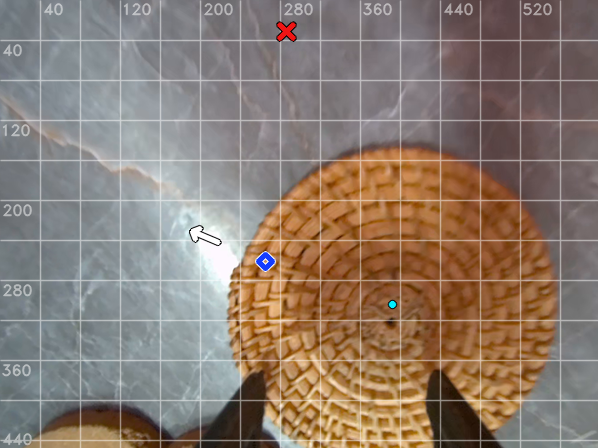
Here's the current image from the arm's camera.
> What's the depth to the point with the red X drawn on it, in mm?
The point with the red X drawn on it has a depth from the camera of 88 mm.
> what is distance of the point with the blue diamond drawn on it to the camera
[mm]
As far as I can tell, the point with the blue diamond drawn on it is 100 mm from the camera.
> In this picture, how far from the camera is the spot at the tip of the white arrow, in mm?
From where the picture was taken, the spot at the tip of the white arrow is about 106 mm away.
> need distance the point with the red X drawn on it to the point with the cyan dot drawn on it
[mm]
The straight-line distance between the point with the red X drawn on it and the point with the cyan dot drawn on it is 85 mm.
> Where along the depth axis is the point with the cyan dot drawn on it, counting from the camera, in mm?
From where the picture was taken, the point with the cyan dot drawn on it is about 97 mm away.
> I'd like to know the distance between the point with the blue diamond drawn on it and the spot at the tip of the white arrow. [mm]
Between the point with the blue diamond drawn on it and the spot at the tip of the white arrow, the distance is 26 mm.
